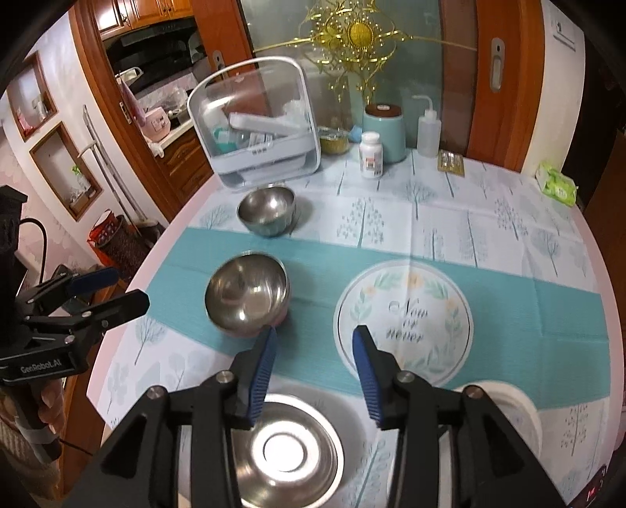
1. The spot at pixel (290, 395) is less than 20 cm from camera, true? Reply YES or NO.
NO
